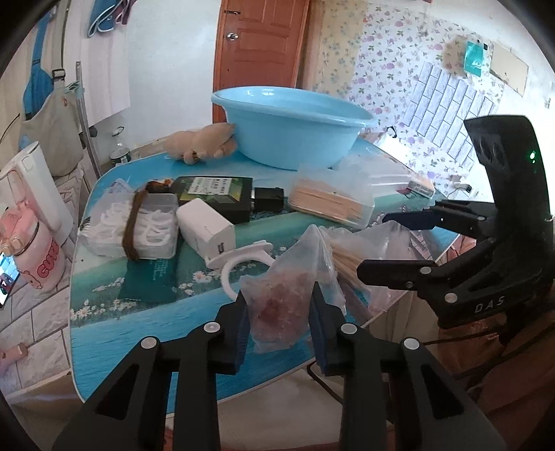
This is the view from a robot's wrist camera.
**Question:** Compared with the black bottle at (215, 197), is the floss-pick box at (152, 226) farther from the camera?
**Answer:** No

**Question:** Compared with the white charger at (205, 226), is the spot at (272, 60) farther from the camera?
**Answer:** Yes

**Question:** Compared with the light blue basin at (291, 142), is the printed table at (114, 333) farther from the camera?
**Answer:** No

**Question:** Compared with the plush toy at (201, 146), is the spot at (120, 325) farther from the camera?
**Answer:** No

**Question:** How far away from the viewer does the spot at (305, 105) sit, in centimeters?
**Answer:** 34.5

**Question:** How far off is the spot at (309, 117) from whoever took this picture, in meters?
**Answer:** 0.184

